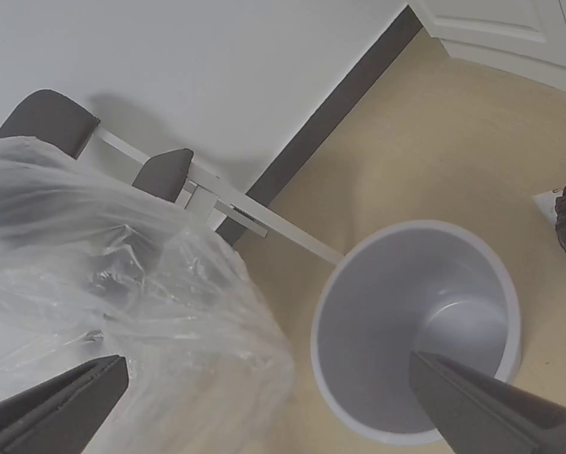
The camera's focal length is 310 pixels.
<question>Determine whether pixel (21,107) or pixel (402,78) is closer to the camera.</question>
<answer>pixel (21,107)</answer>
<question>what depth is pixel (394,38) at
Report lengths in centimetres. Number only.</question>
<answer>81.8</answer>
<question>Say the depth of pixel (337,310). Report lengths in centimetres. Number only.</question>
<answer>38.8</answer>
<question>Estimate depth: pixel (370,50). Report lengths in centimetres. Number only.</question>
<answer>82.6</answer>
